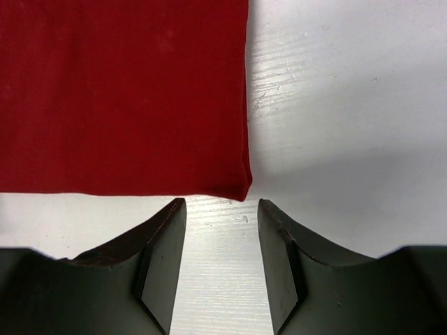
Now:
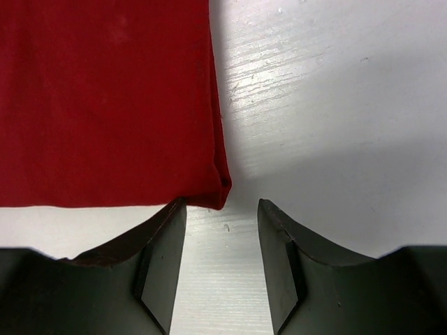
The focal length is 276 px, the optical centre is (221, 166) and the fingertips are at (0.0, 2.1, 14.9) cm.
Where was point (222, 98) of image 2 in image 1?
[249, 105]
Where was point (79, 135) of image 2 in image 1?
[117, 130]
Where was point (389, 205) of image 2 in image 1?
[390, 204]
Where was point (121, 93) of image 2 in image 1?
[162, 95]
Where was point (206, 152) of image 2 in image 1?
[234, 151]
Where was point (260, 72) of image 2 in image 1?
[285, 84]
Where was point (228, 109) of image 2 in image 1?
[255, 115]
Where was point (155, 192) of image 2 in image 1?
[186, 183]
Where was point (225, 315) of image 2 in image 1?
[238, 299]
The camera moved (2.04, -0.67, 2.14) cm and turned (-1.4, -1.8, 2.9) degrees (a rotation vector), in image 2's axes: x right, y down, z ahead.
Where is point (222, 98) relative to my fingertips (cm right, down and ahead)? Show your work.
Match in image 1: (249, 105)
Lens distortion: small
With the camera's turn undone = (249, 105) rotated by (1.4, 1.8, -2.9) degrees = (255, 96)
Shift in x = 255 - 222 = 33 px
Pixels from centre = 255 - 221 = 34 px
Depth = (focal length × move right - pixels from centre × move ahead) / shift = (276 × 2.04 - 34 × 2.14) / 33 = (563.04 - 72.76) / 33 = 490.28 / 33 = 14.9 cm
Right of the camera = (x - centre x) × depth / focal length = (222 - 221) × 14.9 / 276 = 0.1 cm
Down from the camera = (y - centre y) × depth / focal length = (98 - 166) × 14.9 / 276 = -3.7 cm
From the fingertips = (right, down, depth) - fingertips = (0.1, -3.7, 14.9) - (0.0, 2.1, 14.9) = (0.1, -5.8, 0.0) cm
Would closing now pinch that exact spot? no
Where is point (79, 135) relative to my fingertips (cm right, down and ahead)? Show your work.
Match in image 1: (117, 130)
Lens distortion: small
With the camera's turn undone = (117, 130) rotated by (1.4, 1.8, -2.9) degrees = (125, 129)
Shift in x = 125 - 79 = 46 px
Pixels from centre = 125 - 221 = -96 px
Depth = (focal length × move right - pixels from centre × move ahead) / shift = (276 × 2.04 - (-96) × 2.14) / 46 = (563.04 - (-205.44)) / 46 = 768.48 / 46 = 16.7 cm
Right of the camera = (x - centre x) × depth / focal length = (79 - 221) × 16.7 / 276 = -8.6 cm
Down from the camera = (y - centre y) × depth / focal length = (135 - 166) × 16.7 / 276 = -1.9 cm
From the fingertips = (right, down, depth) - fingertips = (-8.6, -1.9, 16.7) - (0.0, 2.1, 14.9) = (-8.6, -4.0, 1.8) cm
Would closing now pinch that exact spot? no
